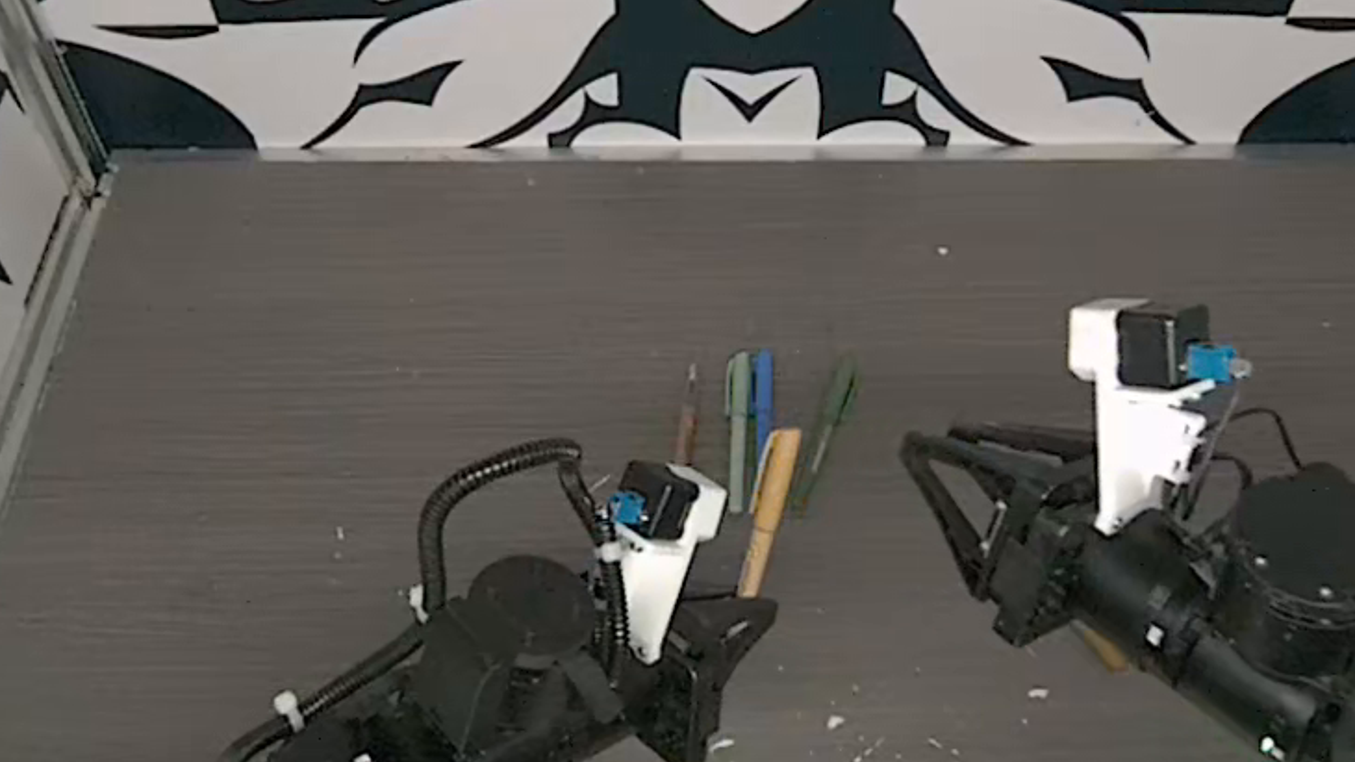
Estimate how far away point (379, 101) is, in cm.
124.0
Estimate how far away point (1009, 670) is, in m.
0.939
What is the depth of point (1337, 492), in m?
0.487
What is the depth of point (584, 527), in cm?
66.7
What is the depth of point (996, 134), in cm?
130.2
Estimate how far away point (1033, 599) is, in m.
0.565
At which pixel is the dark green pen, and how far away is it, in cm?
(835, 408), 106.5 cm
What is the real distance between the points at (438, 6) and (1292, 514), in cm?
85.7
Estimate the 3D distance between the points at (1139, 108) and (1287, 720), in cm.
84.5
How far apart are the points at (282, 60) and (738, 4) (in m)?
0.399
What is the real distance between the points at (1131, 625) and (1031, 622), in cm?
3.9
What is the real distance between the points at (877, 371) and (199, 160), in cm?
64.6
